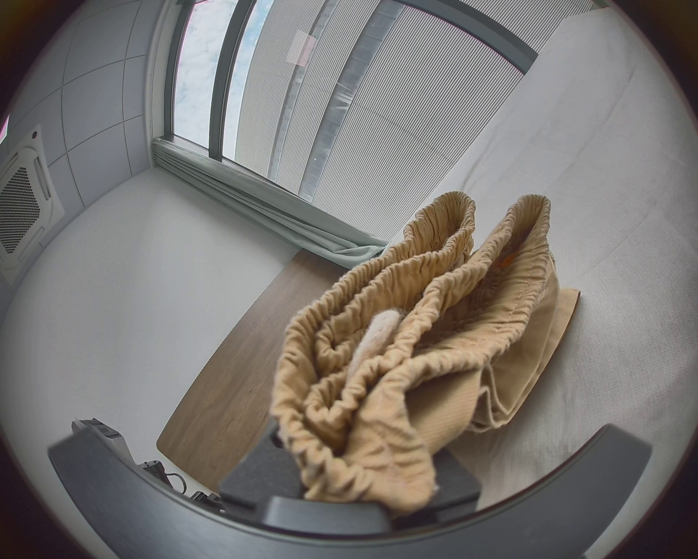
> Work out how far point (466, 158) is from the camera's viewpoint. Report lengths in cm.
About 56.0 cm
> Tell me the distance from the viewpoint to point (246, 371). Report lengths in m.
About 0.785 m
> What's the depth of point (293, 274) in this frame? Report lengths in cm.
About 119.4 cm
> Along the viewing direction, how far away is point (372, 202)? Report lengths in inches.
About 42.5 in
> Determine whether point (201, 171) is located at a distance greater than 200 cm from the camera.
No
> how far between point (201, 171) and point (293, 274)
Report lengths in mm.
About 1173 mm
